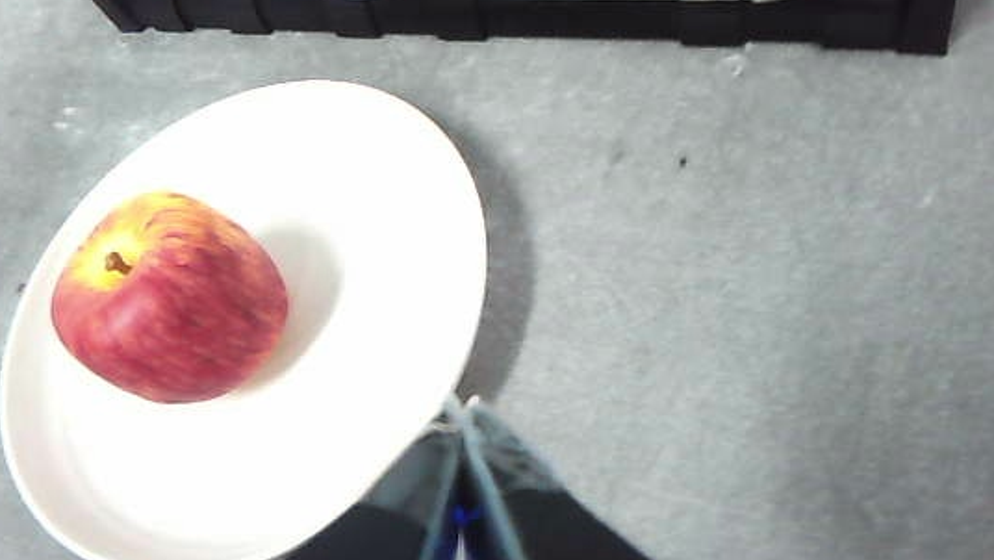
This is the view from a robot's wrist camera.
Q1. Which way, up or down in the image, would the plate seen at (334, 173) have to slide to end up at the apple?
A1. down

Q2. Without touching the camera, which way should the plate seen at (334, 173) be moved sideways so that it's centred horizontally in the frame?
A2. right

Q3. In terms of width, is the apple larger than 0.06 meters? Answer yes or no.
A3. yes

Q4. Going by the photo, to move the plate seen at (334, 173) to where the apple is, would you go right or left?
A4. left

